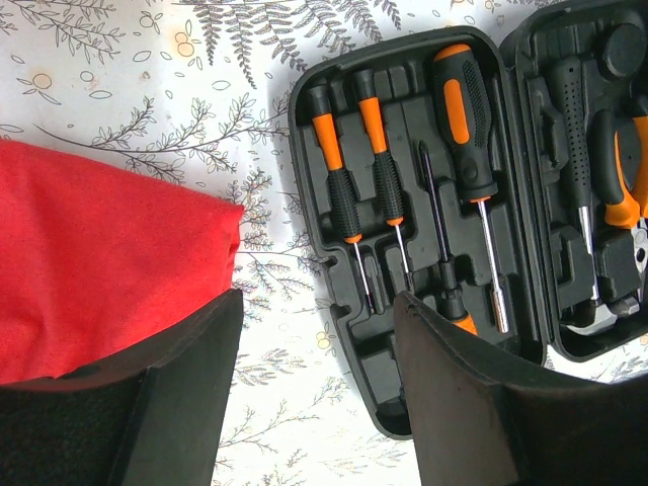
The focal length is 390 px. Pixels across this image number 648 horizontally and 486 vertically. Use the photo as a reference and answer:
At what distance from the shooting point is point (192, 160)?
0.24 metres

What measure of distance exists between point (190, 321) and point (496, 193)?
0.23 meters

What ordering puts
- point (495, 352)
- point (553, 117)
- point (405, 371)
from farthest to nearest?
point (553, 117), point (405, 371), point (495, 352)

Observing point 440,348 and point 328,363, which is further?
point 328,363

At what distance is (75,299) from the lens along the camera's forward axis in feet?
0.69

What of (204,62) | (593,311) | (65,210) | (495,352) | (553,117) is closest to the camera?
(495,352)

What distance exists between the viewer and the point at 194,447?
0.10m

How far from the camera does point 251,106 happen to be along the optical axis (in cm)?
23.9

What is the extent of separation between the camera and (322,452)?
29.4cm

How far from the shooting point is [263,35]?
23.4cm

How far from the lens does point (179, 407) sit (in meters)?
0.09

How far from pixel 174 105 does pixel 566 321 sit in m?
0.32

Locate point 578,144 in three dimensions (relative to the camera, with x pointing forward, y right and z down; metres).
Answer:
(0.277, 0.180, -0.075)

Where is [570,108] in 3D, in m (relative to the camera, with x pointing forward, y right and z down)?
(0.271, 0.170, -0.098)

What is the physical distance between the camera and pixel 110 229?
210 millimetres

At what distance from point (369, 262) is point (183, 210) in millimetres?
115

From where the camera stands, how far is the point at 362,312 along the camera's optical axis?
25.3cm

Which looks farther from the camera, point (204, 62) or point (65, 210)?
point (204, 62)

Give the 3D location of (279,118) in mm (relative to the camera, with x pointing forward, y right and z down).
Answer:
(245, -29, -81)

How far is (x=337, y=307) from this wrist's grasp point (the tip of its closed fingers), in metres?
0.11

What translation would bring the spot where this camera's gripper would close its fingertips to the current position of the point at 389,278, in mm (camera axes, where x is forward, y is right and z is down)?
(109, 45, 1)

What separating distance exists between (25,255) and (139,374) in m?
0.18

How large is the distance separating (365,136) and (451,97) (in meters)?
0.06

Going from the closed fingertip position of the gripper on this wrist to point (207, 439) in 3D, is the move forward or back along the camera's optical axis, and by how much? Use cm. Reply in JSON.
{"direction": "back", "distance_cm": 4.3}

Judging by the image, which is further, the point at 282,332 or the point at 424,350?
the point at 282,332

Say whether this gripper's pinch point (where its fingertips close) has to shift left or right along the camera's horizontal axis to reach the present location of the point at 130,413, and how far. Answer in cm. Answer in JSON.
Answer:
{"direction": "left", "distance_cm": 2.9}

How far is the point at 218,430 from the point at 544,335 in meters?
0.26
